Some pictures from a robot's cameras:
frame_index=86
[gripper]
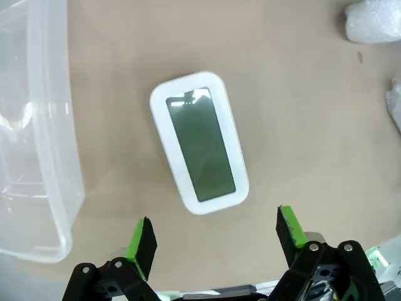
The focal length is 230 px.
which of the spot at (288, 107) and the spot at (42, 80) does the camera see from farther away the spot at (288, 107)
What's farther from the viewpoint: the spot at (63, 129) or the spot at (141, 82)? the spot at (141, 82)
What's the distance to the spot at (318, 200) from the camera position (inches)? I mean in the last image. about 11.7 in
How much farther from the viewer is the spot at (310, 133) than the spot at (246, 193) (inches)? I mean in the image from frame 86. about 1.5 in
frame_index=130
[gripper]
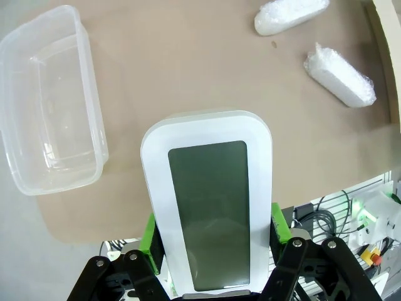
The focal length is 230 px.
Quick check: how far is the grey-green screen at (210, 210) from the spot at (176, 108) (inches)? about 13.4 in
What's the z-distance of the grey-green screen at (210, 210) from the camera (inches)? about 4.6 in
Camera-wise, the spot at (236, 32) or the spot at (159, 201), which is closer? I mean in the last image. the spot at (159, 201)
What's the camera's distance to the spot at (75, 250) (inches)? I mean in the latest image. about 54.5 in
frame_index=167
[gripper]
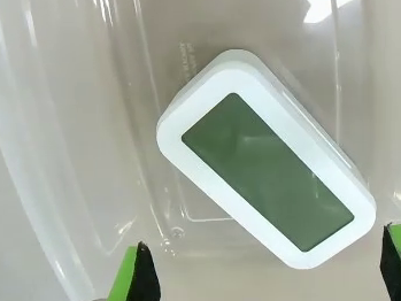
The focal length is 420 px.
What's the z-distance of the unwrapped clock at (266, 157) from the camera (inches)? about 8.8 in
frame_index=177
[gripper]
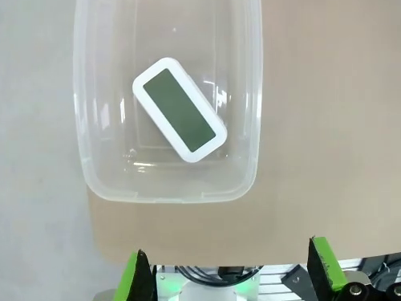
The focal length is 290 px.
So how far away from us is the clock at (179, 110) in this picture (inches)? about 14.5 in
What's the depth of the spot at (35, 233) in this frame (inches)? about 55.8 in
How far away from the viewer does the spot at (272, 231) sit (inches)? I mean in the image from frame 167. about 9.7 in
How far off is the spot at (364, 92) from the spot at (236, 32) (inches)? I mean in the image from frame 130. about 11.6 in
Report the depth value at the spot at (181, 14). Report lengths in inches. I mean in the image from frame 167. about 9.5 in
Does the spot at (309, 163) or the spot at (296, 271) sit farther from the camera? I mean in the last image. the spot at (296, 271)
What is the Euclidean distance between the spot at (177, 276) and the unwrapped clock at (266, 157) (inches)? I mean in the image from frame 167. about 6.2 in
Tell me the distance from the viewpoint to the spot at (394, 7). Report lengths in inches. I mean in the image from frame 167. about 8.8 in
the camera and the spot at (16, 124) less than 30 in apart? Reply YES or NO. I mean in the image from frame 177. NO
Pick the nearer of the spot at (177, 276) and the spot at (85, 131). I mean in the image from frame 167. the spot at (85, 131)
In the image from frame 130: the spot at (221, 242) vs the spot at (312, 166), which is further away the spot at (312, 166)
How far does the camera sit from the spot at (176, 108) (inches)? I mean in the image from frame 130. about 17.1 in
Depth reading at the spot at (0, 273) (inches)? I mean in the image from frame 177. about 58.3 in
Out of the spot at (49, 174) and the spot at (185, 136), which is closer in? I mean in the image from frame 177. the spot at (185, 136)
